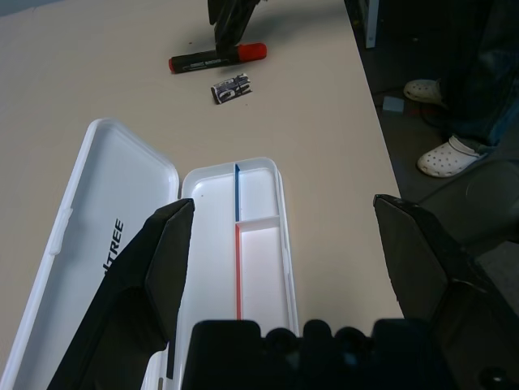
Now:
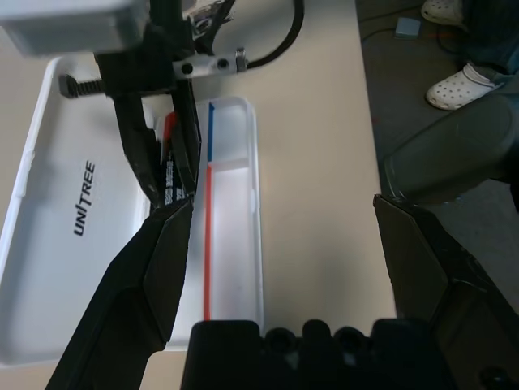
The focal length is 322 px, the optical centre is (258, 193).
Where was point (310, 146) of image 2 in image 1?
[339, 206]
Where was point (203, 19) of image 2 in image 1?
[226, 90]
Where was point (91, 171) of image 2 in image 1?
[119, 229]
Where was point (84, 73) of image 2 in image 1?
[120, 134]
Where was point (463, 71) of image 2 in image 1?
[449, 143]
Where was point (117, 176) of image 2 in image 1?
hidden
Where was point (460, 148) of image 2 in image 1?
[473, 210]
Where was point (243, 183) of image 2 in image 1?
[274, 243]
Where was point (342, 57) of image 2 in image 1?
[361, 124]
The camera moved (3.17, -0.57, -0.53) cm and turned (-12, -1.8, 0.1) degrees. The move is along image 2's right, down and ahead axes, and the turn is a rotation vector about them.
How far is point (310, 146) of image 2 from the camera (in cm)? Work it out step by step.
Same point in image 1: (339, 206)
Lens distortion: small
Corrected for the turn = (339, 206) rotated by (12, 1.8, -0.1) degrees = (351, 138)
Shift in x = 351 - 310 = 41 px
Pixels from centre = 351 - 258 = 93 px
Depth = (focal length * move right - pixels from centre * move ahead) / shift = (322 * 3.17 - 93 * (-0.53)) / 41 = (1020.74 - (-49.29)) / 41 = 1070.03 / 41 = 26.1 cm
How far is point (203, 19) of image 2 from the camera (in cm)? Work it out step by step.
Same point in image 1: (226, 90)
Lens distortion: small
Corrected for the turn = (226, 90) rotated by (12, 1.8, -0.1) degrees = (233, 10)
Shift in x = 233 - 203 = 30 px
Pixels from centre = 233 - 258 = -25 px
Depth = (focal length * move right - pixels from centre * move ahead) / shift = (322 * 3.17 - (-25) * (-0.53)) / 30 = (1020.74 - 13.25) / 30 = 1007.49 / 30 = 33.6 cm
